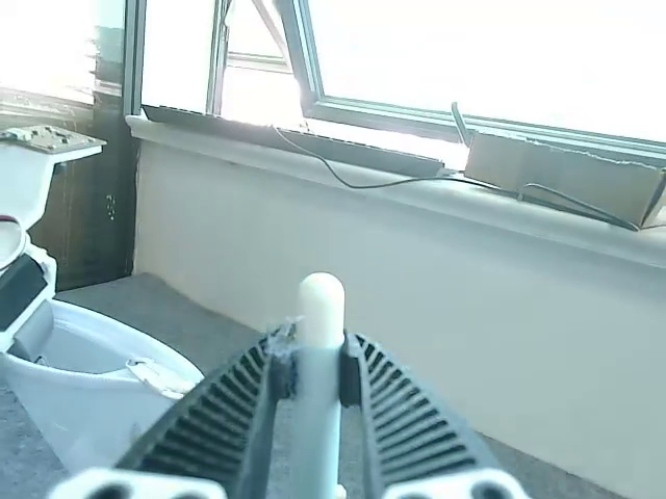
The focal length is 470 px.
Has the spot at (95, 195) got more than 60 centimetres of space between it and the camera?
Yes

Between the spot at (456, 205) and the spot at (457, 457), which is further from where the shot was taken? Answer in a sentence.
From the camera's viewpoint, the farther of the spot at (457, 457) and the spot at (456, 205) is the spot at (456, 205).

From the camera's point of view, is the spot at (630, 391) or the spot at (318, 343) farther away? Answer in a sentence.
As for the spot at (318, 343) and the spot at (630, 391), the farther away is the spot at (630, 391).

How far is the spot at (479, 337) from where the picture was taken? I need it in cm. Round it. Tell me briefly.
The depth of the spot at (479, 337) is 55 centimetres.

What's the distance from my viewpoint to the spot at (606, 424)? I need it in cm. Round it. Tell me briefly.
The spot at (606, 424) sits 49 centimetres from the camera.

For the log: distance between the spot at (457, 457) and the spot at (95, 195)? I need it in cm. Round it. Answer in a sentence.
As the crow flies, the spot at (457, 457) to the spot at (95, 195) is 85 centimetres.

